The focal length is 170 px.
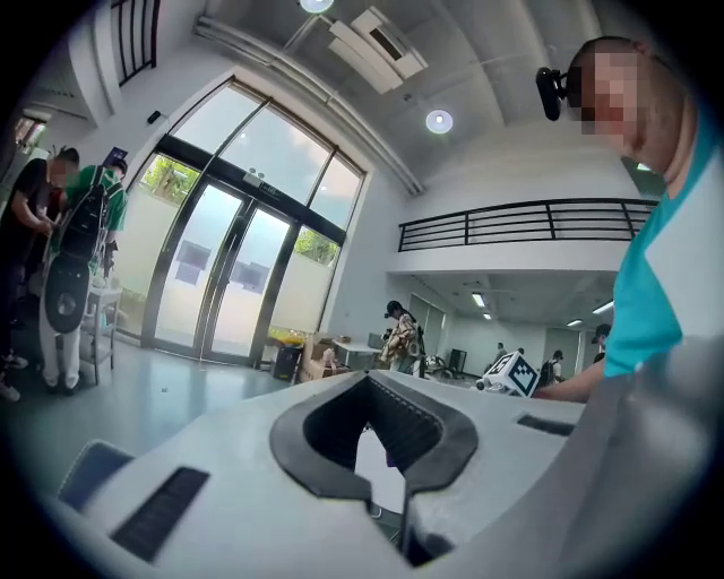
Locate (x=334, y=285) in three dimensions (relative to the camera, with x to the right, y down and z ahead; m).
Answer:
(-0.500, -0.030, 2.986)

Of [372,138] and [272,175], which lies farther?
[372,138]

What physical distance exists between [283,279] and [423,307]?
10.277ft

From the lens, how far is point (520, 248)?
2.113 metres

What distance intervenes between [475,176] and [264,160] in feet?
14.331

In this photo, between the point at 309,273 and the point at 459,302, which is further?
the point at 459,302

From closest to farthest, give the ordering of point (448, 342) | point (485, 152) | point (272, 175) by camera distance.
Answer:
point (272, 175) < point (485, 152) < point (448, 342)

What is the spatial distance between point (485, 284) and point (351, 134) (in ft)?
15.160

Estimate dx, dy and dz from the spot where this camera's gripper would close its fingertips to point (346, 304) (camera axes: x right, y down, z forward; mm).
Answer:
(-295, 263, 2944)

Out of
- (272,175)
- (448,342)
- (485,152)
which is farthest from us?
(448,342)

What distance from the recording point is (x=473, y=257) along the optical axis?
2.576m

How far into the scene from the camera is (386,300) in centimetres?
350.2

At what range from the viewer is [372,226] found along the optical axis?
3.349 metres

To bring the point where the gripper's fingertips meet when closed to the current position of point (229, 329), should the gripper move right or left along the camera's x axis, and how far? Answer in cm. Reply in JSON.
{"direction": "left", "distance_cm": 200.4}

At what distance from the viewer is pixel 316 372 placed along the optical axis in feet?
6.722

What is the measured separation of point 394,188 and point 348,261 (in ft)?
7.229

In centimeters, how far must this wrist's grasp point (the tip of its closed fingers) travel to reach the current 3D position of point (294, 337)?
268.3

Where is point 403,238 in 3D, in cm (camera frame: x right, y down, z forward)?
(91.0, -110.6, 370.0)

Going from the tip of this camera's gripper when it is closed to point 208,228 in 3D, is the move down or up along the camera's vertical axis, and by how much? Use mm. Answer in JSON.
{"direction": "up", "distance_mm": 912}

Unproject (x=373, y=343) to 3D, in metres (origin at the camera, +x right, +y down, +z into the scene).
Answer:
(0.187, 0.935, 2.767)

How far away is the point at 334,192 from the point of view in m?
2.989

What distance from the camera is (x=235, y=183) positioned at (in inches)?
80.60

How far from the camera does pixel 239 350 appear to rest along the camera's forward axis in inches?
86.84

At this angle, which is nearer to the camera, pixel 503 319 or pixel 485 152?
pixel 485 152

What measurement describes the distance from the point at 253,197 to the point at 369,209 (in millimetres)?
2127

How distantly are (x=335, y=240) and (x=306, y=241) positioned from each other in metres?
0.537

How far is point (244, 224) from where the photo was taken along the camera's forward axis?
2212mm
